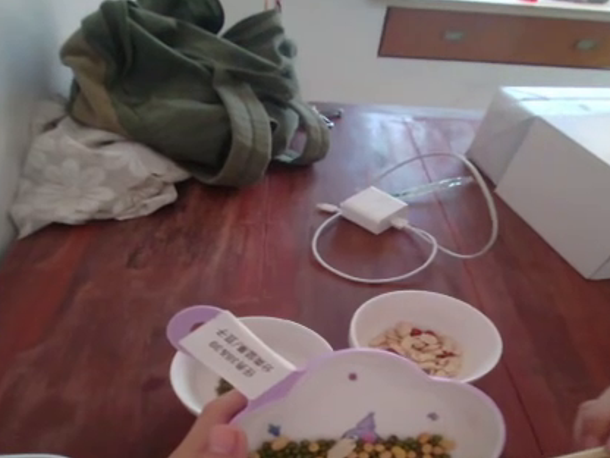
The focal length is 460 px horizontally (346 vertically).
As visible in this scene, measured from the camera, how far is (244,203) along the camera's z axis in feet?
1.971

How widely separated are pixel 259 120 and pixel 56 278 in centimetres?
33.0

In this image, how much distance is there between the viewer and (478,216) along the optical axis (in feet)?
2.019

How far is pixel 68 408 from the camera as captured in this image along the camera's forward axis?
32.3cm

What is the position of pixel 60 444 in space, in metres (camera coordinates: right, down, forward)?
(-0.175, 0.200, 0.295)

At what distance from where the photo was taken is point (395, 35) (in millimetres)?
1792

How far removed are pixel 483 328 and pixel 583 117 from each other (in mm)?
395

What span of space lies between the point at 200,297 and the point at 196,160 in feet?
0.856

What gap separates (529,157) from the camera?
1.958 ft

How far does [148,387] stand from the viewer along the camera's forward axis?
34.7cm

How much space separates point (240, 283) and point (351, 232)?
0.533ft

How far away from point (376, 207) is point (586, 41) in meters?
1.765

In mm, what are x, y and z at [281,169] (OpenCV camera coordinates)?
(-32, -102, 688)

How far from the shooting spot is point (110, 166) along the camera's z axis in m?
0.551

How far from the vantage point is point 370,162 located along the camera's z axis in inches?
28.35

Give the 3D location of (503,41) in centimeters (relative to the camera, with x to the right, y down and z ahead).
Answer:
(68.1, -81.9, 184.5)

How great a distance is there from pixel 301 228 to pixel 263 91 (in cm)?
26.7

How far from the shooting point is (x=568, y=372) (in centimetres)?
38.9
